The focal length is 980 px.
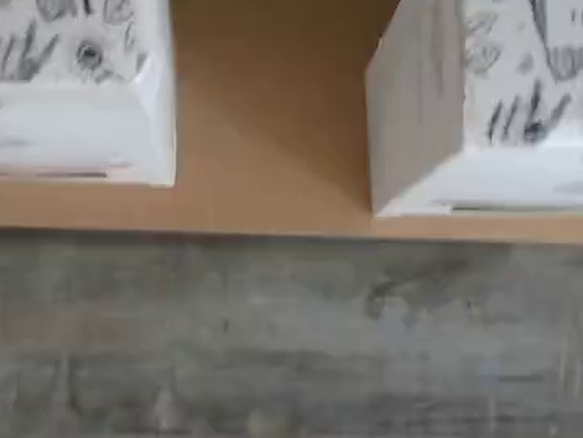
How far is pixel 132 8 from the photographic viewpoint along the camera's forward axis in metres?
0.245

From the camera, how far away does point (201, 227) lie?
0.428 m

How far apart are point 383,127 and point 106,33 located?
16.4 centimetres

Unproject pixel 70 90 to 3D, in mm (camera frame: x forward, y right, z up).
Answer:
(251, -57, 33)

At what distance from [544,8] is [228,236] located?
273 mm

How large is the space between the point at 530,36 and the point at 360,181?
0.188 metres

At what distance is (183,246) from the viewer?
19.54 inches

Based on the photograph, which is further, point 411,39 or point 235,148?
point 235,148

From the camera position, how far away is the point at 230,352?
491 millimetres

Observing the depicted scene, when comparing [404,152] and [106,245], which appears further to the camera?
[106,245]

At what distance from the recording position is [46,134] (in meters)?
0.302

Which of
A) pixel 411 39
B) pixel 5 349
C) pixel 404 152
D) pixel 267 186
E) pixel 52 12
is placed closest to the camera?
pixel 52 12

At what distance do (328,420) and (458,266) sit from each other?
10.2cm

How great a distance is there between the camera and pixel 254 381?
49.0 cm

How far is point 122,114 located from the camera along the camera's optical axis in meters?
0.282

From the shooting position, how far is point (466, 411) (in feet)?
1.626

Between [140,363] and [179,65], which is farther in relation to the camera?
[140,363]

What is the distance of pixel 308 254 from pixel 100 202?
12.2 cm

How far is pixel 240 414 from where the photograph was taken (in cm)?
48.7

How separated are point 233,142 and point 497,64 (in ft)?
0.649

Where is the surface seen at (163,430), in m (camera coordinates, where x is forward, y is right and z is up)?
(0.483, -0.063, -0.104)

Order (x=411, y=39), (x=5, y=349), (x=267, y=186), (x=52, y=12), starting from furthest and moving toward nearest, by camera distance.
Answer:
(x=5, y=349)
(x=267, y=186)
(x=411, y=39)
(x=52, y=12)

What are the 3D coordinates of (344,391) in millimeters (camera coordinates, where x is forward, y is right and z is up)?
(493, 26, -86)
